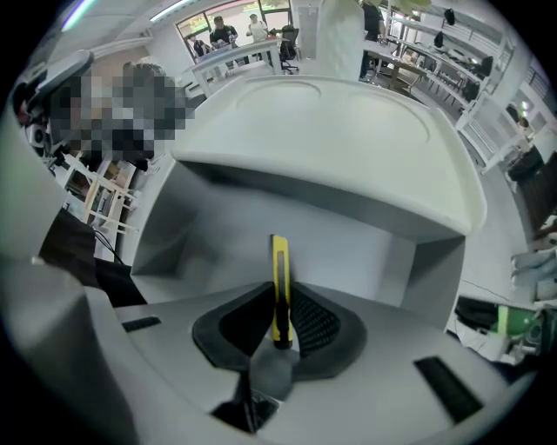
(1) Estimate how far the surface at [336, 216] lies from the surface at [300, 243] in the physical scene.
Solution: 1.5 in
(2) Is the surface at [267, 200] less than 3 in from the camera? Write 1 for yes and 0 for no.
Solution: 0
(3) depth from camera for the surface at [359, 260]
Solution: 3.9 in
